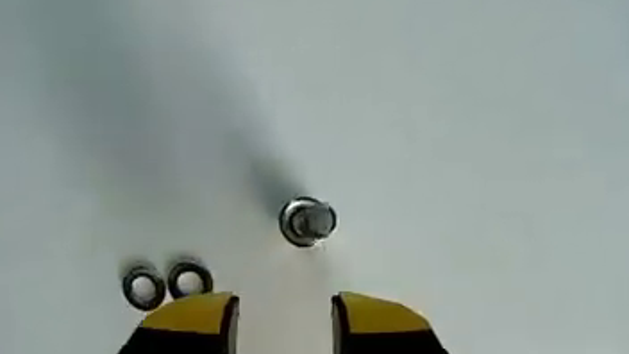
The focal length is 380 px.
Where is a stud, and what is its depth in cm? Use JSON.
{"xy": [306, 222], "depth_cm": 14.4}
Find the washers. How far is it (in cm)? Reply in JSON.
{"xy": [168, 283], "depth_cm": 14.3}
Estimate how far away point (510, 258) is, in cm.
14.3
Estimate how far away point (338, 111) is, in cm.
16.2
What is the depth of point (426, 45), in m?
0.171
